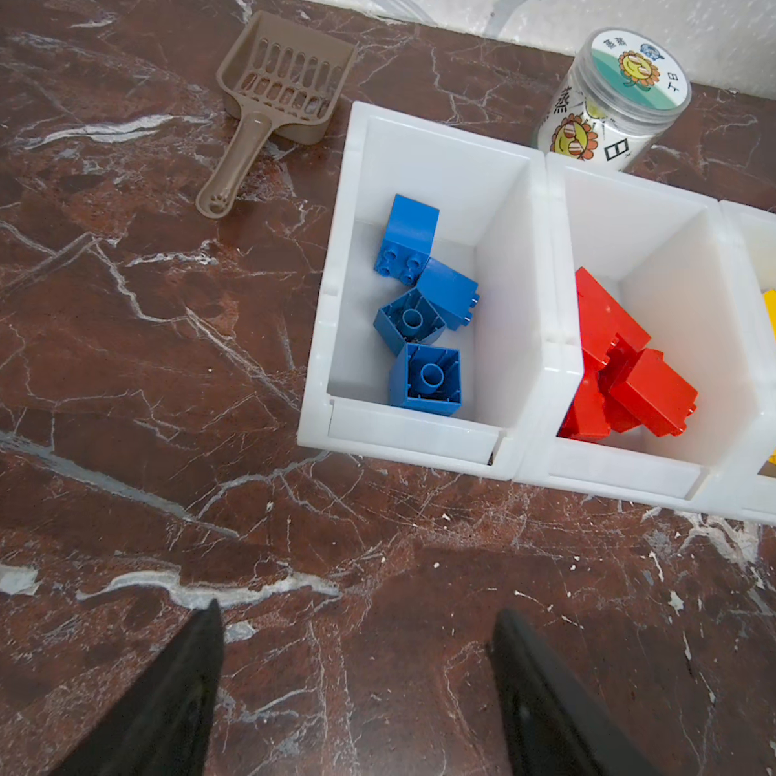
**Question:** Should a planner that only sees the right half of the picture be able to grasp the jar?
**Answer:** yes

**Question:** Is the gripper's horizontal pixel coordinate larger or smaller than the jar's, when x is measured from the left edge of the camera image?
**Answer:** smaller

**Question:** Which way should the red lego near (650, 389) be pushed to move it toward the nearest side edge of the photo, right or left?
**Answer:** right

